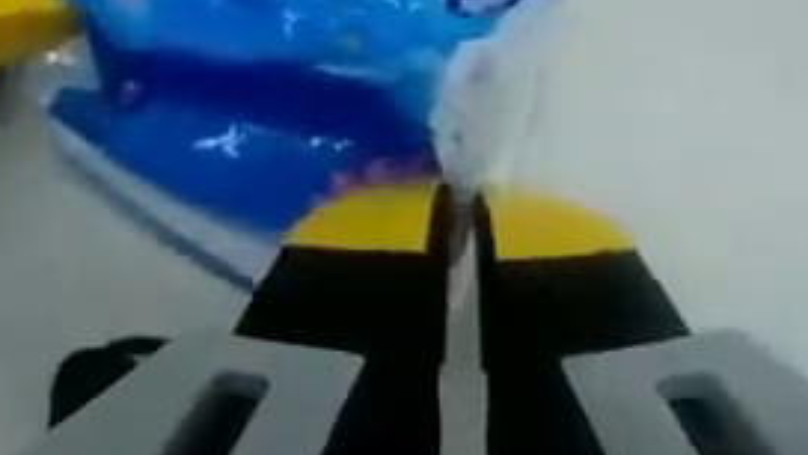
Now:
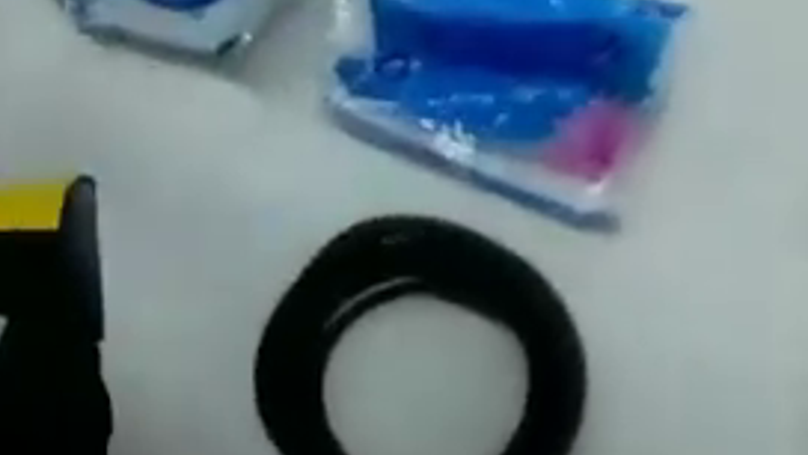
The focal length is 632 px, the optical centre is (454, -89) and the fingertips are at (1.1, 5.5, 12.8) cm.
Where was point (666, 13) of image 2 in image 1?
out of view
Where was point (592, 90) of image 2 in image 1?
[361, 144]
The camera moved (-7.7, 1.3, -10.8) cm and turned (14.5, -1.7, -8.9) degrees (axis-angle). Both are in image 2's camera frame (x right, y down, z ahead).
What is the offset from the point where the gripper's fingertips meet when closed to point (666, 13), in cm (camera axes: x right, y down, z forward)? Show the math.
In image 1: out of view, so can't triangulate
Estimated depth: about 25.9 cm
Right of the camera: about 9.2 cm
Down from the camera: about 4.4 cm
Offset = (right, down, depth) - fingertips = (9.2, 4.4, 25.9) - (1.1, 5.5, 12.8) = (8.1, -1.1, 13.1) cm
Would the fingertips close on that exact spot? no
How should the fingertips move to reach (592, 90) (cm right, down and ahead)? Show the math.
In image 1: (361, 144)
Lens distortion: small
Without the rotation = (361, 144) rotated by (-14.5, 1.7, 8.9) degrees = (316, 327)
Disparity in x = 316 - 592 = -276 px
Pixels from centre = 316 - 454 = -138 px
Depth = (focal length * move right - pixels from centre * move ahead) / disparity = (632 * (-7.7) - (-138) * (-10.8)) / (-276) = (-4866.4 - 1490.4) / (-276) = -6356.8 / (-276) = 23.0 cm
Right of the camera: about 5.3 cm
Down from the camera: about 6.8 cm
Offset = (right, down, depth) - fingertips = (5.3, 6.8, 23.0) - (1.1, 5.5, 12.8) = (4.2, 1.3, 10.2) cm
Would the fingertips close on that exact spot? no
